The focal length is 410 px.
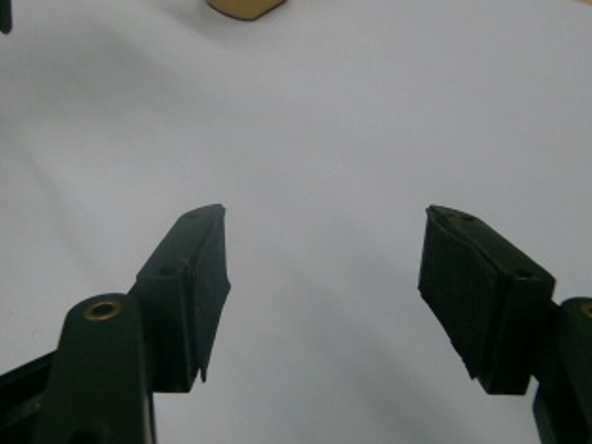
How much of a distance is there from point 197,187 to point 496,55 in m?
0.233

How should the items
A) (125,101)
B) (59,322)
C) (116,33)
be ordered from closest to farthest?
(59,322) < (125,101) < (116,33)

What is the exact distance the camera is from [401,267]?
0.687 feet

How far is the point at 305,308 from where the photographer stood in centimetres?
20.0

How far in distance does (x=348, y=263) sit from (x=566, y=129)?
165 mm

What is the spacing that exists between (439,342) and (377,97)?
169mm

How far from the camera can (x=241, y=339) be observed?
194 mm

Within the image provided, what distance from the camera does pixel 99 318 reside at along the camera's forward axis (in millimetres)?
68

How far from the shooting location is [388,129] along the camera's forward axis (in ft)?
0.865

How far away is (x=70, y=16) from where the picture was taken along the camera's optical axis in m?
0.364

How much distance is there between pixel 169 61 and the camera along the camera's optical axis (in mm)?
319

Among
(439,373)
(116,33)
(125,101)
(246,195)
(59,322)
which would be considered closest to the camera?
(439,373)

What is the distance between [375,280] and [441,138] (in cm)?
10.8

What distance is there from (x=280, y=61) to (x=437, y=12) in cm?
13.7

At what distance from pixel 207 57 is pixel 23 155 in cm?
14.9

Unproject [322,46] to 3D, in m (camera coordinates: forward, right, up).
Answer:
(0.317, 0.020, 0.136)

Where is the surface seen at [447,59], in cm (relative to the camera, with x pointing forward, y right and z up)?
(29.9, 11.0, 11.8)

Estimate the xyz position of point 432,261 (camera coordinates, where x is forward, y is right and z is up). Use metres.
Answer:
(0.095, 0.031, -0.009)

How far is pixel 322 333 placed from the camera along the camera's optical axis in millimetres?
193

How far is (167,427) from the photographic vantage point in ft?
0.573

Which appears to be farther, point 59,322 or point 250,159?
point 250,159

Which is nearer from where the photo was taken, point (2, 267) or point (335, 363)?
point (335, 363)

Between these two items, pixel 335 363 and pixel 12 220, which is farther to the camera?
pixel 12 220
